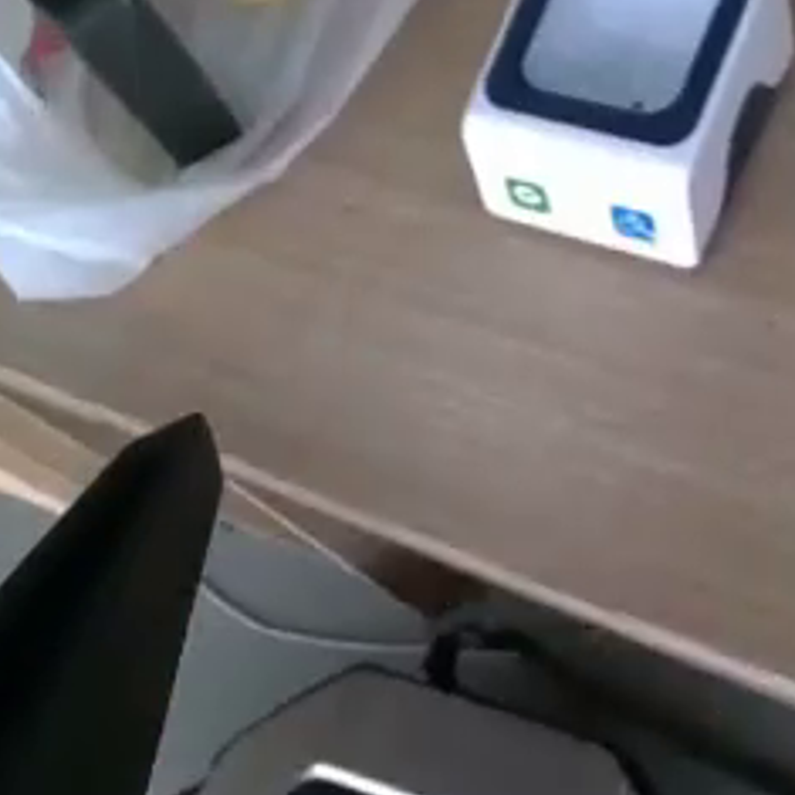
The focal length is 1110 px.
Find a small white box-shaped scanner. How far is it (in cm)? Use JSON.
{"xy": [637, 65], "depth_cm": 39.2}
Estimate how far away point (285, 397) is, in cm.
44.1
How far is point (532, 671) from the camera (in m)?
1.097
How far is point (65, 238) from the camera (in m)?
0.458
